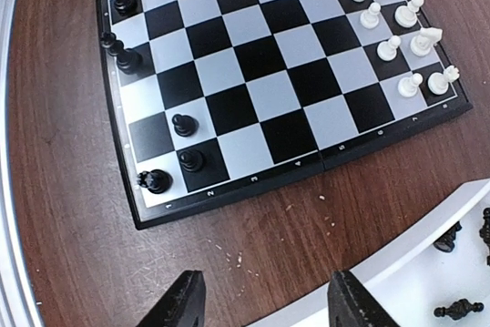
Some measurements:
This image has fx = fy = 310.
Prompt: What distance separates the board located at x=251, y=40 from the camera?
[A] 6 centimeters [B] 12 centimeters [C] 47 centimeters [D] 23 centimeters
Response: [D]

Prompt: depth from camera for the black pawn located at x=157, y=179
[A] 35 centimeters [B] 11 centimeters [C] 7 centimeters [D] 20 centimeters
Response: [D]

